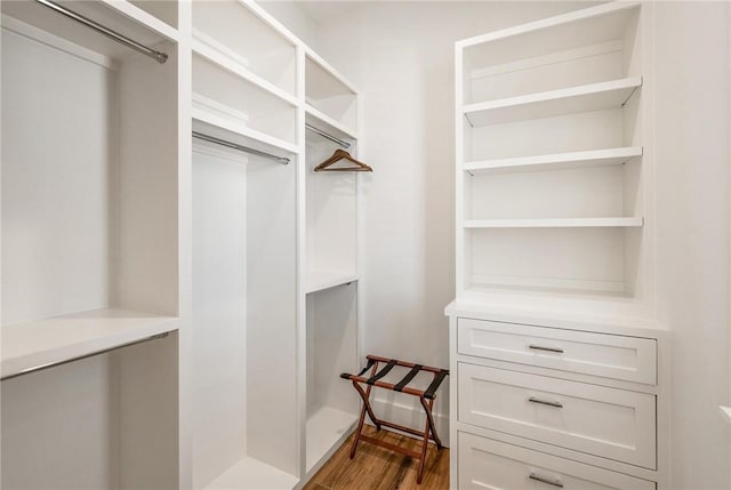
how long the built-in shelving unit at pixel column 328, row 264 is (cm)? A rough figure will do.
262 centimeters.
What is the maximum extent of the white drawer at pixel column 562, row 348 (cm)? A rough figure will do.
84 centimeters.
